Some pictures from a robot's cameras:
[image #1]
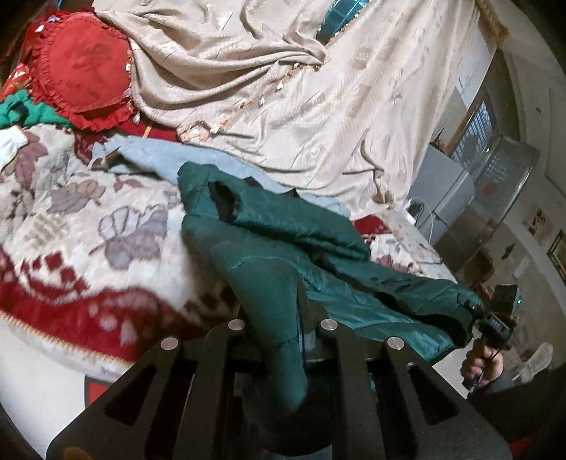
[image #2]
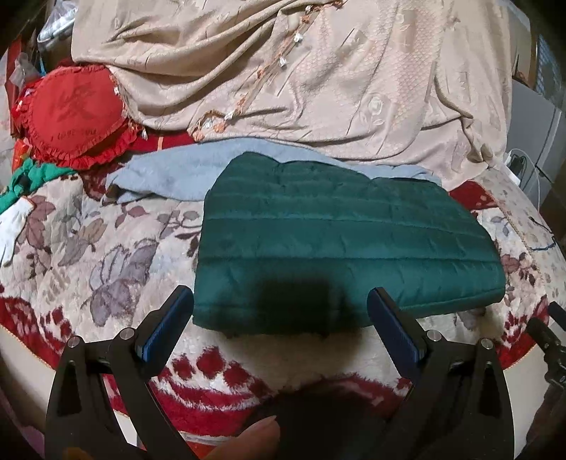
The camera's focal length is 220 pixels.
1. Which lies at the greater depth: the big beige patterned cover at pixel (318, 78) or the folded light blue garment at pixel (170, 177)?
the big beige patterned cover
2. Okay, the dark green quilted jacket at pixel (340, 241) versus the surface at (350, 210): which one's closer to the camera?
the dark green quilted jacket at pixel (340, 241)
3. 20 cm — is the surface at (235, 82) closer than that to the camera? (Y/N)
N
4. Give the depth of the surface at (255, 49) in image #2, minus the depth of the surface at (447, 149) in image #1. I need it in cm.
-114.0 cm
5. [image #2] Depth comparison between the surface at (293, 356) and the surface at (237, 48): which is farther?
the surface at (237, 48)
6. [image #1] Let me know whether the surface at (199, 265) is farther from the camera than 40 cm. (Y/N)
N
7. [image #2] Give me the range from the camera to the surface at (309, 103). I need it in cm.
45.3 cm
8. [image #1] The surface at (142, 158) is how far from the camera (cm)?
35.6 cm
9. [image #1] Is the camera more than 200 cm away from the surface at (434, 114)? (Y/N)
N
